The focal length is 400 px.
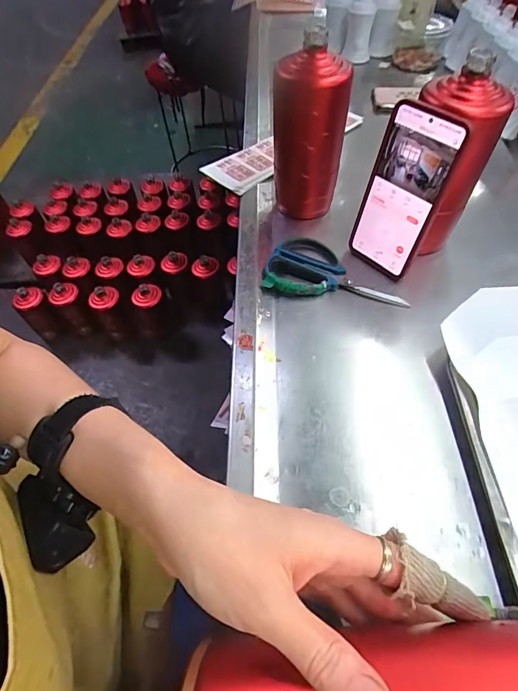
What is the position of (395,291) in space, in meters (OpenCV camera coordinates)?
(0.156, -0.062, 0.460)

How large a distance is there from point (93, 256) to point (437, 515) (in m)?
1.254

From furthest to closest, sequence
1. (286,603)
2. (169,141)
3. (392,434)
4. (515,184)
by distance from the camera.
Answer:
(169,141)
(515,184)
(392,434)
(286,603)

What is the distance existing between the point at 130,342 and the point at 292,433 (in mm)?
849

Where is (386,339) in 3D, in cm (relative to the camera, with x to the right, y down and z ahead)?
(12.9, -0.6, 40.9)

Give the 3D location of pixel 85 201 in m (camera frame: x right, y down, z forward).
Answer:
(-0.562, -0.464, 1.300)

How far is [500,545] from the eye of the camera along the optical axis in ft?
0.972

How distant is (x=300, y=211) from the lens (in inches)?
21.11

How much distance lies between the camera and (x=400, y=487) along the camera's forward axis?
33.4cm

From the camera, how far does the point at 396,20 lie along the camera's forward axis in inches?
32.89

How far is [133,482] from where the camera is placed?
20.4cm

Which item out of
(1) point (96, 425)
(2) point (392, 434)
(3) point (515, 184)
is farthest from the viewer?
(3) point (515, 184)

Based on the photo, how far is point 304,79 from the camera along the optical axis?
1.376 ft

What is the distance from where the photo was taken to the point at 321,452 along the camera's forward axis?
0.354 metres

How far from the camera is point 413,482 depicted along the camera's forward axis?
337 millimetres

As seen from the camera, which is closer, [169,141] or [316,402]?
[316,402]

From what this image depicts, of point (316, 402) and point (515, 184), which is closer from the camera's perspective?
point (316, 402)

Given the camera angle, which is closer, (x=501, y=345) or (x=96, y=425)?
(x=96, y=425)

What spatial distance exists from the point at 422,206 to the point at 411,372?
168 millimetres

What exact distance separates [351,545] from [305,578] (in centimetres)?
2.7

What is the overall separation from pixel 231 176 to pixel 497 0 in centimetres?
70.0

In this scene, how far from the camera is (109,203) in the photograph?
50.56 inches

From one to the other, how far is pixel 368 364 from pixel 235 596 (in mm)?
274
